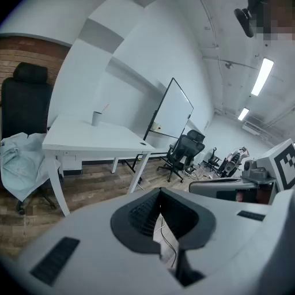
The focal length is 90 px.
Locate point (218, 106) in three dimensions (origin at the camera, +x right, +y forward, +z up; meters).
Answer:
(3.460, 3.207, 2.063)

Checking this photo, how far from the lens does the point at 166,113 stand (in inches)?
53.31

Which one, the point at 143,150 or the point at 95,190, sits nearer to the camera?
the point at 143,150

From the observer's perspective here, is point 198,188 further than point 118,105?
No

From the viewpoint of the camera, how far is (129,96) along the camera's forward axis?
112.8cm

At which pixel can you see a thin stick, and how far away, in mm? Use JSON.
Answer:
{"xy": [104, 109], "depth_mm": 1028}

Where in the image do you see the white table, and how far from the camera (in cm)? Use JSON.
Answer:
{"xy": [88, 137], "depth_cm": 48.8}

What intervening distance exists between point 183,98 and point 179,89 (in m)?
0.243

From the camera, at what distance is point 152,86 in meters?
1.205

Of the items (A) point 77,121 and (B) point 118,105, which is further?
(B) point 118,105

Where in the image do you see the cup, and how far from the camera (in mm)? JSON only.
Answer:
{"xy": [97, 118], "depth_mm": 681}

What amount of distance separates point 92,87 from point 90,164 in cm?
106.7

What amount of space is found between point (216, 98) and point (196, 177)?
3.410 metres

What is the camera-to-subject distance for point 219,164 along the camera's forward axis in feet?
12.130

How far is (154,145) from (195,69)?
2095 millimetres

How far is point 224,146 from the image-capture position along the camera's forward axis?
3.658m

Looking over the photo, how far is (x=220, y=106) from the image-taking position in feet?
10.044

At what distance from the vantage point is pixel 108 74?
2.658 feet

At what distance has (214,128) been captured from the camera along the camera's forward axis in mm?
4131

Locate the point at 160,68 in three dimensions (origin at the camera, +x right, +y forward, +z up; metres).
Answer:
(0.159, 0.998, 1.152)
